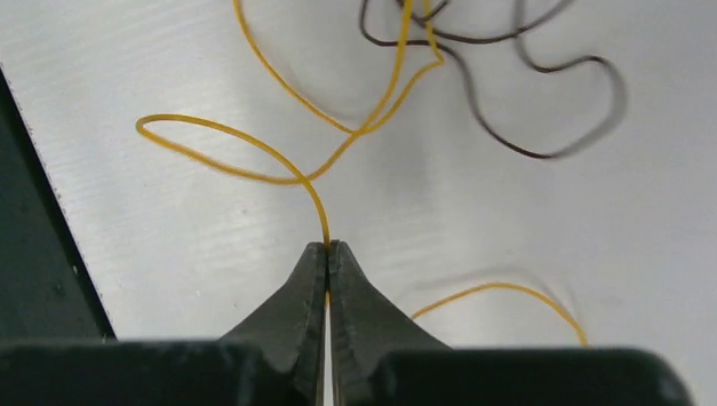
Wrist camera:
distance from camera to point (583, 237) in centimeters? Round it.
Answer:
approximately 21 centimeters
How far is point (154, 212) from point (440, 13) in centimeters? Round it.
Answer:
approximately 15 centimeters
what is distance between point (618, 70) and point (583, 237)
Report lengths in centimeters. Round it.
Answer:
approximately 7 centimeters
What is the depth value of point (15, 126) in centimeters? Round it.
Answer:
approximately 21 centimeters
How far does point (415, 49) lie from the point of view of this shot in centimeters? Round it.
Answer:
approximately 19 centimeters
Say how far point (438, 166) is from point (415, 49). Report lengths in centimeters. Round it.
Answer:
approximately 5 centimeters
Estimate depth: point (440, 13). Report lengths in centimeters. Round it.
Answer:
approximately 19 centimeters
